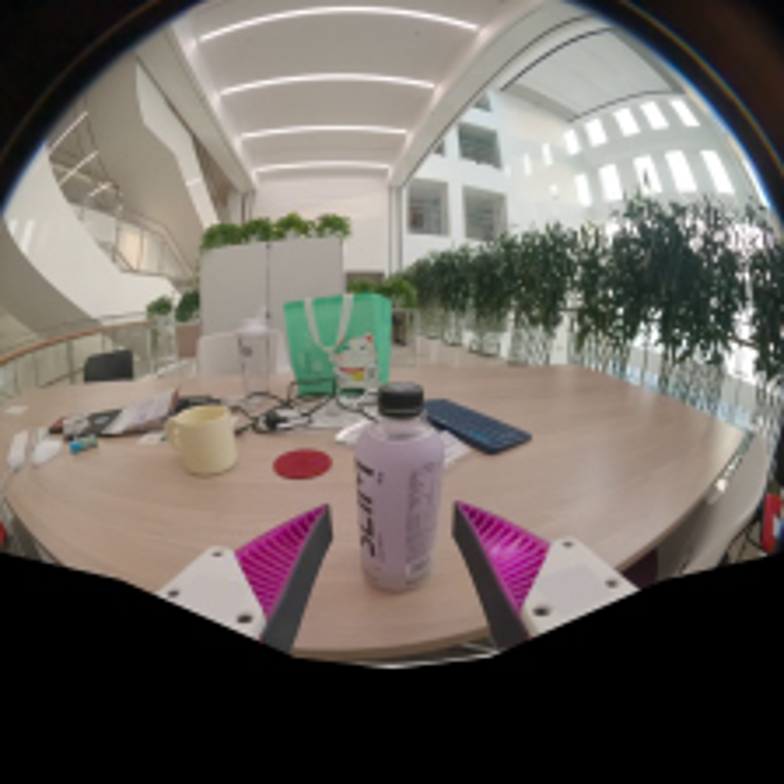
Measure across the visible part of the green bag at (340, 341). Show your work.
Actual size ≈ 23.5 cm
Edge pixels: (336, 295), (345, 386)
Size in pixels = √((345 - 336)² + (386 - 295)²) = 91 px
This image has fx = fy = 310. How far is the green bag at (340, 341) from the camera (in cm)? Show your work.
Distance from the camera = focal length · actual size / size in pixels = 310 · 23.5 / 91 = 80.1 cm
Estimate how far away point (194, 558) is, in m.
0.219
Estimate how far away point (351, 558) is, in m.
0.256
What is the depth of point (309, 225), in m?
2.786
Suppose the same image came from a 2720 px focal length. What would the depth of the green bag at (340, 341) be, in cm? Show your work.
Distance from the camera = focal length · actual size / size in pixels = 2720 · 23.5 / 91 = 702.4 cm
